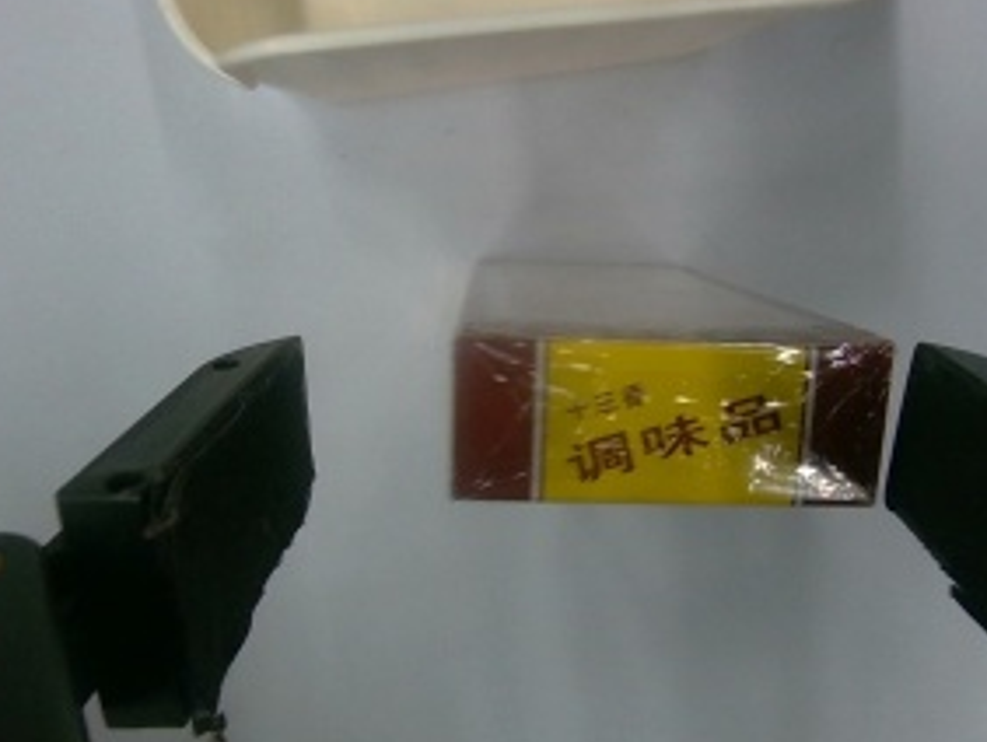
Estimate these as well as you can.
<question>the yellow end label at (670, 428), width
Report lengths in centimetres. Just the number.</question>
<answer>2.1</answer>
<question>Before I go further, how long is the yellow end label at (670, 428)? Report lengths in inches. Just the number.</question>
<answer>1.3</answer>
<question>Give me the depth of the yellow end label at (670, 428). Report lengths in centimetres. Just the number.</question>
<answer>10.0</answer>
